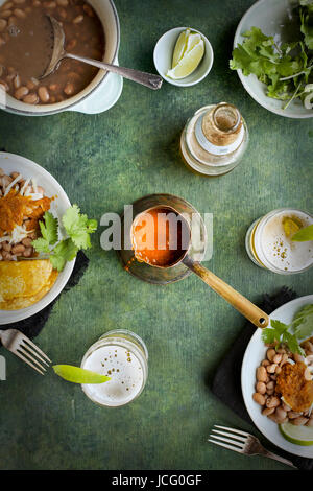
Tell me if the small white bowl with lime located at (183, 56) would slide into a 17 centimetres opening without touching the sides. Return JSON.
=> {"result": true}
